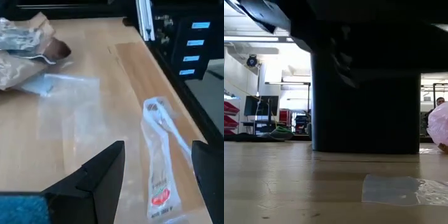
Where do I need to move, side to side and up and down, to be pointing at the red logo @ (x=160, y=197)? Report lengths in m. right by 0.006m and down by 0.055m
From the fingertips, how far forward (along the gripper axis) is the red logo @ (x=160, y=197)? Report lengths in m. approximately 0.023m
